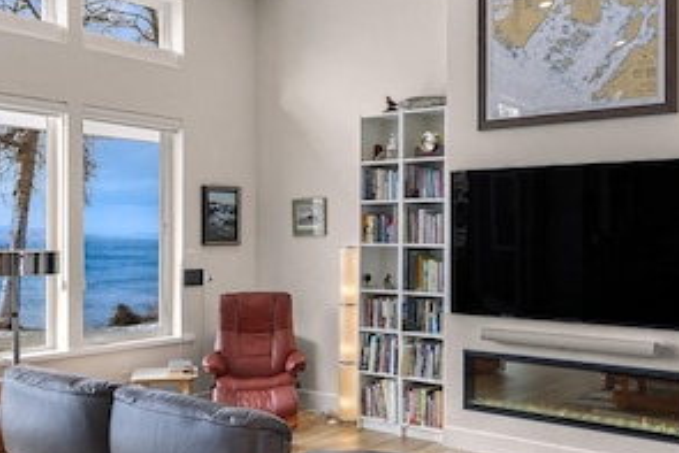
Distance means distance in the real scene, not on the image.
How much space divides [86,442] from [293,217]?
4541mm

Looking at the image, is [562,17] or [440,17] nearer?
[562,17]

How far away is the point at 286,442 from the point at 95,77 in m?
4.61

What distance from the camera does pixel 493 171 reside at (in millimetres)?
4913

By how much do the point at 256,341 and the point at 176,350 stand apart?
72 cm

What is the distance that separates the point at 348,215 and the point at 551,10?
2.35m

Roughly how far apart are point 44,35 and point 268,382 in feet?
9.50

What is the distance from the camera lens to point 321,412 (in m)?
6.34

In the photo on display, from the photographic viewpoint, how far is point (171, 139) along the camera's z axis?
6.43 metres

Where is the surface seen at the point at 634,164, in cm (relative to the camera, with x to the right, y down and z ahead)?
(171, -36, 431)

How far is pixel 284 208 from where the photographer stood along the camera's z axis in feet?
22.0

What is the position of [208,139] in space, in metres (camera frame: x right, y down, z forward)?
(-1.07, -0.73, 6.57)

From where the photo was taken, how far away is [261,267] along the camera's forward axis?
6.92m

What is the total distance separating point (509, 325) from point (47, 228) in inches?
131

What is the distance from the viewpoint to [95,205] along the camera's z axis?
5.98m

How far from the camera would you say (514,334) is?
477 cm

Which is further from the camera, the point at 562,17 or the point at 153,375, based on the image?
the point at 153,375

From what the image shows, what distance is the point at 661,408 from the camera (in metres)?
4.31

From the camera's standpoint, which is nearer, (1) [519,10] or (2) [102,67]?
(1) [519,10]

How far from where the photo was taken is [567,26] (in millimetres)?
4638

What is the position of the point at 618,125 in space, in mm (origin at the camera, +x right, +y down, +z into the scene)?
(1662, -603, 4445)
